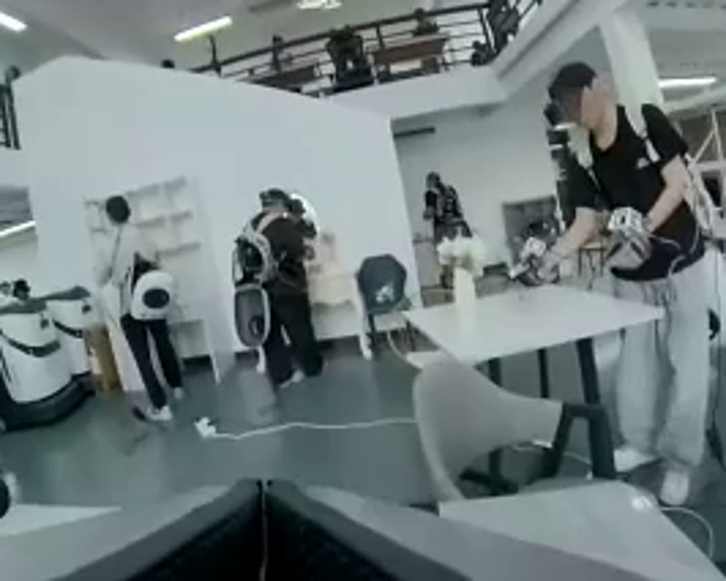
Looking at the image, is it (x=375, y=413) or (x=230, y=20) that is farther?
(x=230, y=20)

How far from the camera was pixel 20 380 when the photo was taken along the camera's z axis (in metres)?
2.66

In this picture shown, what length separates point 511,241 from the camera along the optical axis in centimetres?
635.3

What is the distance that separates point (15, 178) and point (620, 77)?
5859 mm

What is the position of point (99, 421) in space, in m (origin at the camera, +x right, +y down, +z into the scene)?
(-2.090, 1.102, 2.821)

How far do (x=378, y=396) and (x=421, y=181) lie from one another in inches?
157.58

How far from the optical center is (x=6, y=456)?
2211mm

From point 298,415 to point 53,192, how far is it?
3504mm

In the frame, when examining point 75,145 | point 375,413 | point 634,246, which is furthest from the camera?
point 75,145

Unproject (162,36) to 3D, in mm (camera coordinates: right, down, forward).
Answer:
(-3758, -5105, 6701)

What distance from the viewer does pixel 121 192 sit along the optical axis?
11.678 feet

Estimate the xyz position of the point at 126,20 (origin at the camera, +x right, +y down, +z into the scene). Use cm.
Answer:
(-412.9, -508.6, 593.3)

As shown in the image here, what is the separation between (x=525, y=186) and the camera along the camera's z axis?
6.22 meters

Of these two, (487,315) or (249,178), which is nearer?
(487,315)

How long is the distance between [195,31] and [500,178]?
6.13 meters

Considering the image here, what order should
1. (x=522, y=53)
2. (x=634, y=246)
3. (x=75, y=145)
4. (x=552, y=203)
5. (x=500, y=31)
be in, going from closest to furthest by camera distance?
(x=634, y=246) → (x=75, y=145) → (x=522, y=53) → (x=500, y=31) → (x=552, y=203)

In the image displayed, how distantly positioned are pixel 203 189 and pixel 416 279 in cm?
217.5

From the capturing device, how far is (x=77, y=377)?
3.32 metres

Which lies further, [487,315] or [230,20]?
[230,20]

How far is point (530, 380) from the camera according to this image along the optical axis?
2830 millimetres

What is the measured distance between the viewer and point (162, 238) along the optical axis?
3.65 metres

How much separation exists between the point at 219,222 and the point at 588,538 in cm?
372.4

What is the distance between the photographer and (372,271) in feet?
12.26
